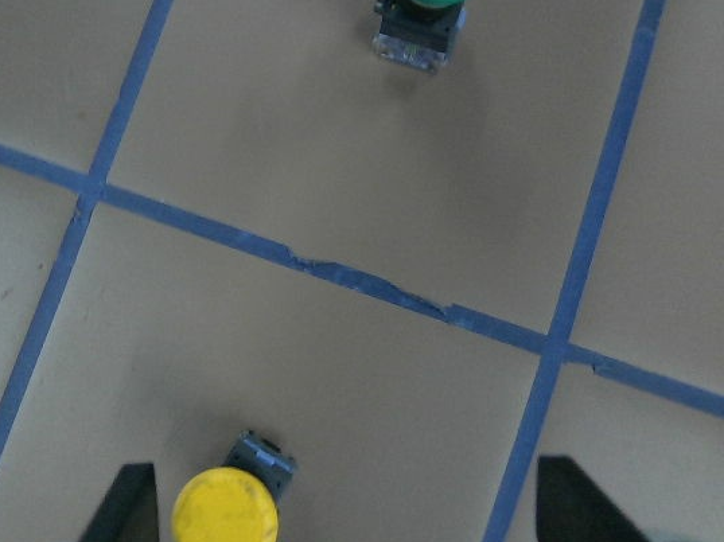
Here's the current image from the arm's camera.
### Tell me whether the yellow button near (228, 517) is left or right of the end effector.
Left.

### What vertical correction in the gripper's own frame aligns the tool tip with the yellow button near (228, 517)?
Down by 4.2 cm.

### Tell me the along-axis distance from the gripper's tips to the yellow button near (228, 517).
About 5.8 cm.

